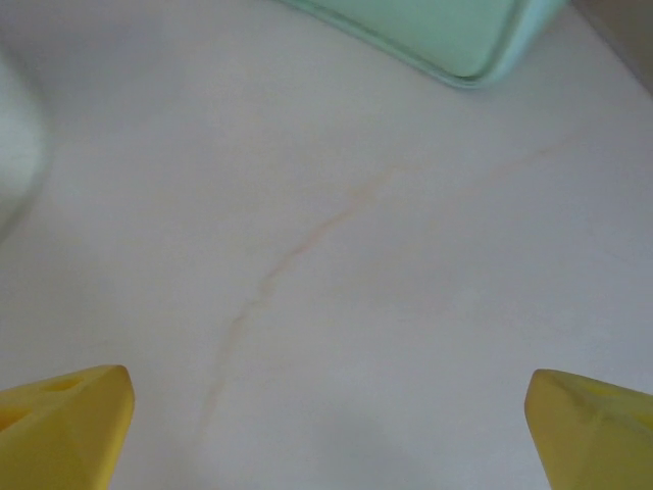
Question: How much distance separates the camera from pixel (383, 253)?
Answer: Looks like 22.2cm.

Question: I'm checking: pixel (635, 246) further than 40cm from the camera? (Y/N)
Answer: N

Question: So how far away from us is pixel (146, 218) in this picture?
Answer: Pixel (146, 218) sits about 24.0cm away.

